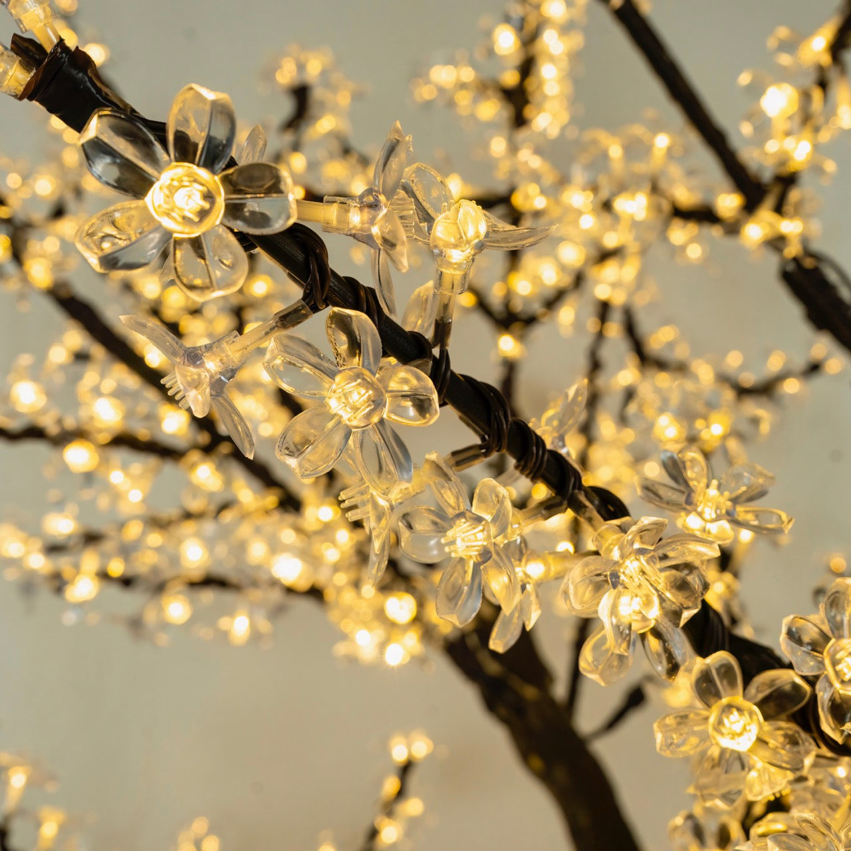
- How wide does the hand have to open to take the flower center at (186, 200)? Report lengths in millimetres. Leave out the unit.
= 13
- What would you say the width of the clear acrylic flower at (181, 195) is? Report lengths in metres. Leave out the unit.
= 0.03
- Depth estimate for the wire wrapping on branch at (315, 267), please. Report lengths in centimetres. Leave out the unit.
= 20
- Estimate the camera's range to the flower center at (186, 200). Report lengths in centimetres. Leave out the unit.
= 18
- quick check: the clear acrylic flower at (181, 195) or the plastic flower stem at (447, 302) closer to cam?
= clear acrylic flower
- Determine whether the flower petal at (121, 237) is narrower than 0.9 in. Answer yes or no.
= Yes
